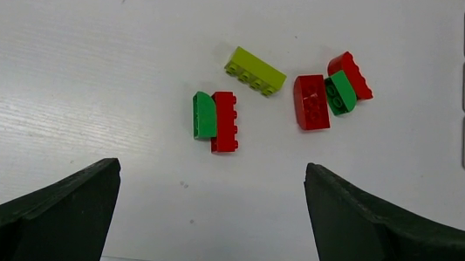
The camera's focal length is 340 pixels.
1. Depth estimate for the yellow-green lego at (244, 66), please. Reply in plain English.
The depth is 37 cm.
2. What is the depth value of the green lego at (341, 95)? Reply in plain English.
Close to 39 cm.
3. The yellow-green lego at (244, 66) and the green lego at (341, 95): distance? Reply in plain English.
The distance is about 12 cm.
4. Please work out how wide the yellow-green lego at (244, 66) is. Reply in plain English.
roughly 3 cm
